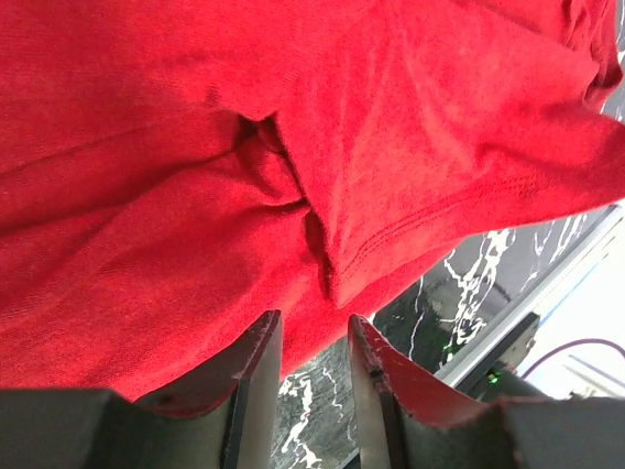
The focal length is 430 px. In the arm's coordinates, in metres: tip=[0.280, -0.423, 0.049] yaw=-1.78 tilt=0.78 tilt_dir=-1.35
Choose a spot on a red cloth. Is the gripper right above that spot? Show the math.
Red cloth: pixel (141, 219)
Where the gripper would land: (269, 290)
Offset right in the picture ≈ -0.042 m
Offset up in the picture ≈ 0.044 m
Picture right, in the arm's axes = (cos(yaw), sin(yaw)) = (cos(-1.78), sin(-1.78)) = (-0.208, -0.978)
Picture up, in the arm's axes = (-sin(yaw), cos(yaw)) = (0.978, -0.208)
Move = offset right × picture right + offset up × picture up = -0.042 × (-0.208, -0.978) + 0.044 × (0.978, -0.208) = (0.052, 0.032) m
Target = tip + move = (0.280, -0.423) + (0.052, 0.032) = (0.332, -0.391) m
Length of the move = √(0.052² + 0.032²) = 0.061 m
Lined up (within 0.02 m)? 0.061 ≥ 0.02, so no
